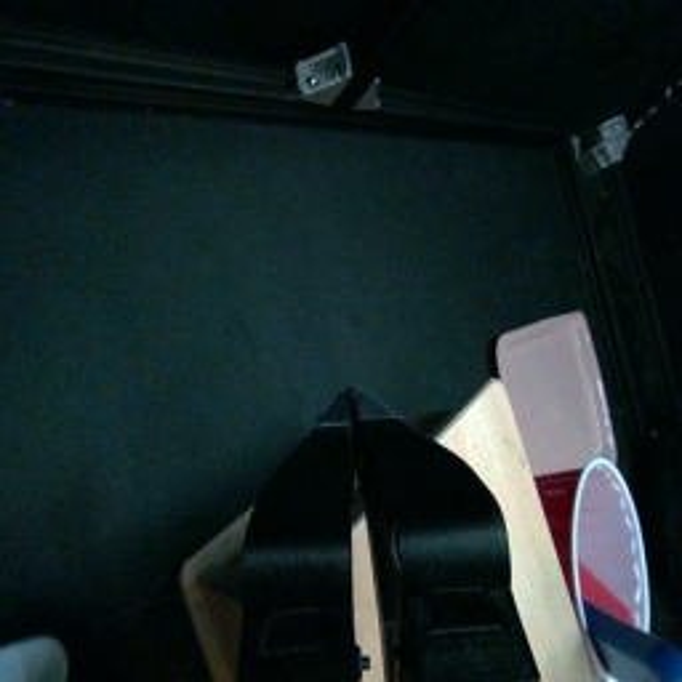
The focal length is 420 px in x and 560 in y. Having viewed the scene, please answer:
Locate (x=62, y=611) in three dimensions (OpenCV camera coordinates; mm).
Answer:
(-119, 86, 175)

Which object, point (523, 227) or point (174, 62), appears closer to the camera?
point (174, 62)

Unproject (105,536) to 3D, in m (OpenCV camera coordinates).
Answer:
(-0.107, 0.067, 0.188)

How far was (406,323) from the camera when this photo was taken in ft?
1.067

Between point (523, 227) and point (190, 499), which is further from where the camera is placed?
point (523, 227)

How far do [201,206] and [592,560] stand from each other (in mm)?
305

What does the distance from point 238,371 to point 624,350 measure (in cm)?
53.2

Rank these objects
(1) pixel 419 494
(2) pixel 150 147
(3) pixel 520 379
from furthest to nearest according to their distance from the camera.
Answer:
(3) pixel 520 379
(2) pixel 150 147
(1) pixel 419 494

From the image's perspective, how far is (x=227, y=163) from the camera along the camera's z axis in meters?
0.257

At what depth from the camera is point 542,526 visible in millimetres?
199

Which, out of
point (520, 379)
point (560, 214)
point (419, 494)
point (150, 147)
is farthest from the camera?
point (560, 214)

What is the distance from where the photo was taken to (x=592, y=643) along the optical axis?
0.218 m

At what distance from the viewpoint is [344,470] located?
9.4 centimetres

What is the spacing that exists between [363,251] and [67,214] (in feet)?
0.613

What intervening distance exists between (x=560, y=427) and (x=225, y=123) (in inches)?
14.96

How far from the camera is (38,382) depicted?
183 mm

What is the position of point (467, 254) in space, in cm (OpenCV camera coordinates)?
(11.8, -6.1, 38.7)

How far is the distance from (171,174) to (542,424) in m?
0.363

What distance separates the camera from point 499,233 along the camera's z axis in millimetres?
426

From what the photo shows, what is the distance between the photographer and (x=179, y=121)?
24.5 centimetres

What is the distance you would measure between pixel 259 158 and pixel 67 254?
0.122 meters

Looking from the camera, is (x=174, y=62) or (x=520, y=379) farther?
(x=520, y=379)

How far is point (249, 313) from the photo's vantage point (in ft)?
0.819
